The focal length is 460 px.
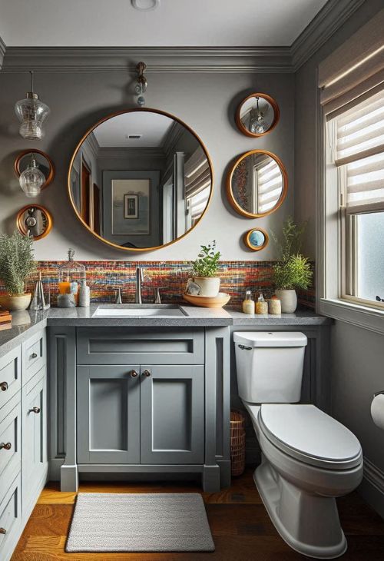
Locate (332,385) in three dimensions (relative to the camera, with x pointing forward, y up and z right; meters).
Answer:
(2.60, -0.59, 0.79)

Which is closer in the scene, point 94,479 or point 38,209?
point 94,479

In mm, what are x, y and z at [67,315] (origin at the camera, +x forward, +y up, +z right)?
(2449, -186, -666)

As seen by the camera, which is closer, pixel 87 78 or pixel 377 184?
pixel 377 184

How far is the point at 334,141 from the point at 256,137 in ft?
2.01

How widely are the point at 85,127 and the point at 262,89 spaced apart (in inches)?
46.5

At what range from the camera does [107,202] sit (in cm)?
295

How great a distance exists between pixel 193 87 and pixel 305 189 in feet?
3.22

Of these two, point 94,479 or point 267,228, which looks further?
point 267,228

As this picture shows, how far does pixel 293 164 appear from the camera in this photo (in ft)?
10.0

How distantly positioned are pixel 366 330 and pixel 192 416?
98cm

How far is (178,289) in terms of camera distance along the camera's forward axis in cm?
303

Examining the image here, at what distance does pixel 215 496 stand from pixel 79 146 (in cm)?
221

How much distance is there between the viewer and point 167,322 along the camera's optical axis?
2.35 meters

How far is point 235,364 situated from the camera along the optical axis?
8.72ft

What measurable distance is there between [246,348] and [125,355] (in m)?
0.64

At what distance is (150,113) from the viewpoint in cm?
295

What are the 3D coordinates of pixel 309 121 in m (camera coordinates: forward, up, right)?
(2.83, 0.98, 0.72)

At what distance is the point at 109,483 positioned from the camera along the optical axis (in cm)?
247

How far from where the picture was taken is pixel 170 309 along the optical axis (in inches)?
114

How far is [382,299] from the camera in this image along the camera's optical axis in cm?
221
